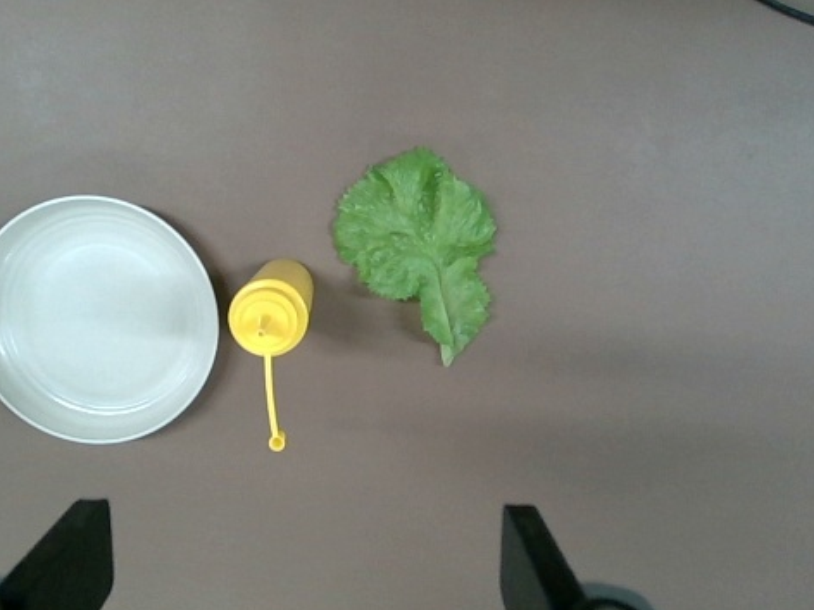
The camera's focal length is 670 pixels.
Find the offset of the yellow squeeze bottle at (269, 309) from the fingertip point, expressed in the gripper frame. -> 37 mm left, then 14 mm up, then 229 mm forward
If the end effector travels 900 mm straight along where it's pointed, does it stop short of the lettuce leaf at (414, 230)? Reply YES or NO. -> NO
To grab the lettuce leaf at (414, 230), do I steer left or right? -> right
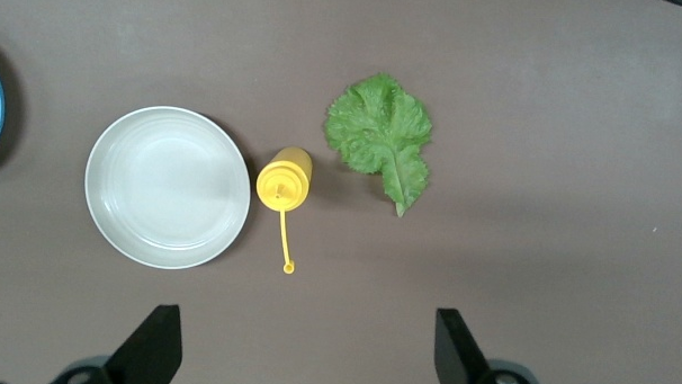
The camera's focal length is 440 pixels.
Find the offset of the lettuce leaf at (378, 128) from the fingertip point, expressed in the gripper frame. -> 59 mm right, then 54 mm up, then 361 mm forward
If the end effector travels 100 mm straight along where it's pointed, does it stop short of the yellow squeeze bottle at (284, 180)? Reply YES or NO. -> YES
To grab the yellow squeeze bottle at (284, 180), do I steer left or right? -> left
